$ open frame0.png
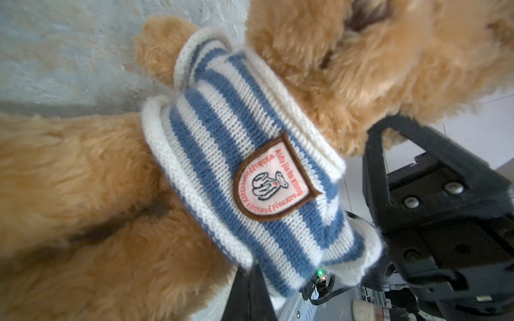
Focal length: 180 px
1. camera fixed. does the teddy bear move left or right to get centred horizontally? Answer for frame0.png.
right
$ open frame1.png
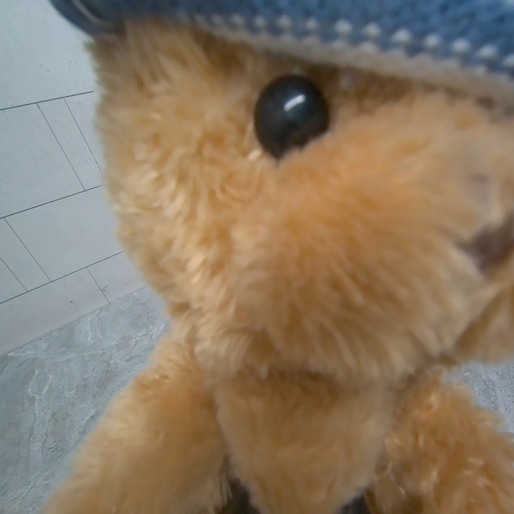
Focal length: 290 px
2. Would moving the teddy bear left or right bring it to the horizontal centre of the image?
left
